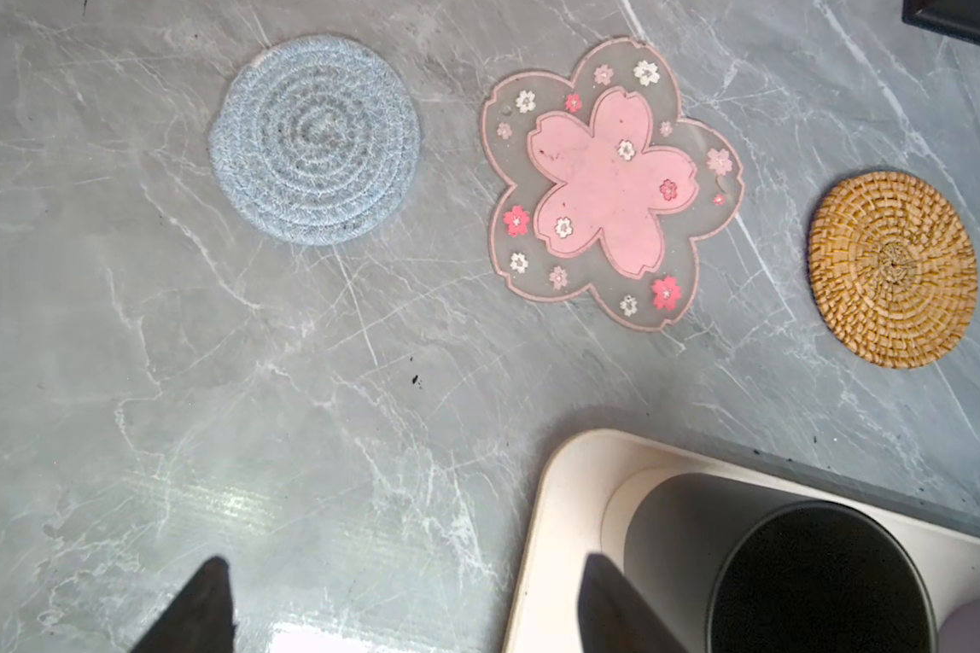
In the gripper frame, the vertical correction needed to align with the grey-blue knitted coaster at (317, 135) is 0.8 cm up.
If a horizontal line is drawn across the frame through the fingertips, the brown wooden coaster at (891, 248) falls above it.
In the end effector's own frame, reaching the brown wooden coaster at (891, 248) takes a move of 28.4 cm to the right, 5.5 cm down and 23.5 cm forward.
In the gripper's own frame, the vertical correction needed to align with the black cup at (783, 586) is 15.5 cm down.
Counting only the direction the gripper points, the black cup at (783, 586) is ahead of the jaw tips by 11.0 cm.
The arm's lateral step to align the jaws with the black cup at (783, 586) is 17.5 cm to the right.
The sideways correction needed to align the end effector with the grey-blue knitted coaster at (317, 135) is 4.4 cm to the left.
